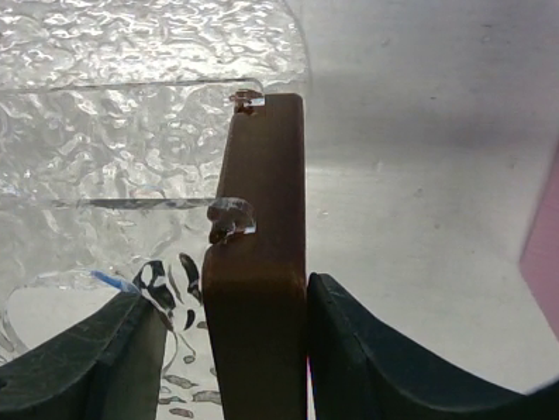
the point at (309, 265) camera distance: 10.3 in
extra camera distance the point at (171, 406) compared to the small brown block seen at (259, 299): 1.5 in
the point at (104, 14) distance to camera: 8.9 in
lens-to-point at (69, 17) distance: 9.0 in
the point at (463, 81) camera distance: 8.8 in
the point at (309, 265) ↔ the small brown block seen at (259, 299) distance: 6.3 in
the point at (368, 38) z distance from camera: 8.7 in
